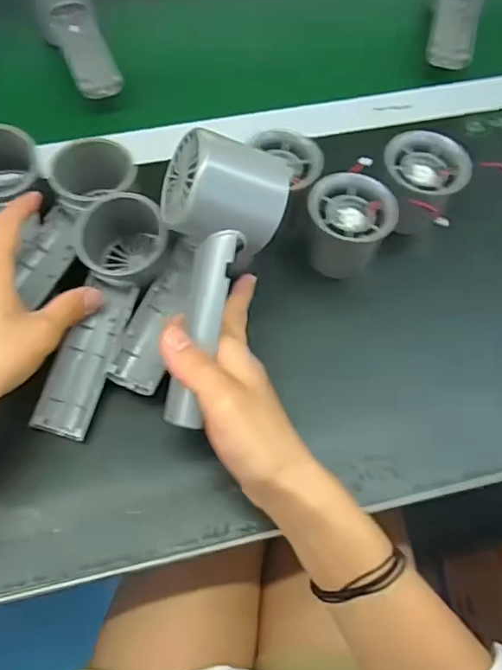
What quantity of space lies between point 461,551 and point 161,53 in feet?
2.564

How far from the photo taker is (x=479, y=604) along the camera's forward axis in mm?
628

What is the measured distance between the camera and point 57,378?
0.331 meters

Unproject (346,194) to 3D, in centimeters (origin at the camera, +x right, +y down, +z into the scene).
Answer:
(6.7, -9.8, 37.4)

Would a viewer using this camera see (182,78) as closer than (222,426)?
No

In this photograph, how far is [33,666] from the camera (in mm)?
649

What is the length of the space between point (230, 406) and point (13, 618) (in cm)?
59.6

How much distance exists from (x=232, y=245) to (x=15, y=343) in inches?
5.13

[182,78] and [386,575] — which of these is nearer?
[386,575]

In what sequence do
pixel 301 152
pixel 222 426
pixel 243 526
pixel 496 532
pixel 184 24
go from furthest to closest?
pixel 184 24 → pixel 496 532 → pixel 301 152 → pixel 243 526 → pixel 222 426

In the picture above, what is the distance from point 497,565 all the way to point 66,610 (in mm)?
546

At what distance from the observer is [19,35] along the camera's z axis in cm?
58.8

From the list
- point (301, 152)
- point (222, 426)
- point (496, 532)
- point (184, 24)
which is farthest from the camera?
point (184, 24)

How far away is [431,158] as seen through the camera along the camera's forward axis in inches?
15.51

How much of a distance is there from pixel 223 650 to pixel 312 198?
385mm

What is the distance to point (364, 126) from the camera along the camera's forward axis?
45.5 cm

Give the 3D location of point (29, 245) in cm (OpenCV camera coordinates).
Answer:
(-14.9, -6.0, 35.4)

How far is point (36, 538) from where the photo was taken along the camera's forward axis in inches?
12.04

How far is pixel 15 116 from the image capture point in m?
0.622

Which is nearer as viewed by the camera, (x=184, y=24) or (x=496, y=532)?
(x=496, y=532)

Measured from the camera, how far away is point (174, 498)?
0.317 m

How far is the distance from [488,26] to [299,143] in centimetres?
53.1

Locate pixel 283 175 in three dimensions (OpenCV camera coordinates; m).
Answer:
(0.017, -0.084, 0.282)
